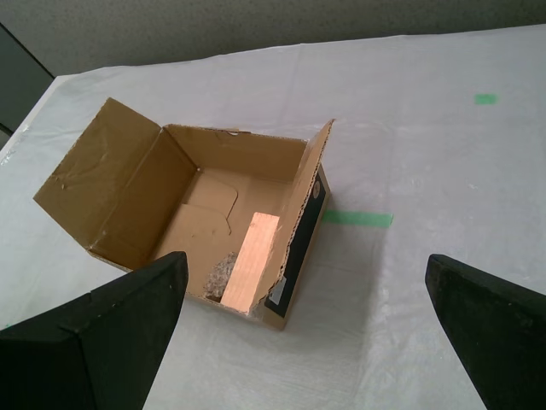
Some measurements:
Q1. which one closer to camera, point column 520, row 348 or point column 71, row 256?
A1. point column 520, row 348

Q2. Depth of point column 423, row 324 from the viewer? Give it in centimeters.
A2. 35.1

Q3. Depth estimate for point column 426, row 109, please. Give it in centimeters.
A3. 49.2

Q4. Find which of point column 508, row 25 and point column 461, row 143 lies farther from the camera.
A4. point column 508, row 25

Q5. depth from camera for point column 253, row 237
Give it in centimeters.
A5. 40.8

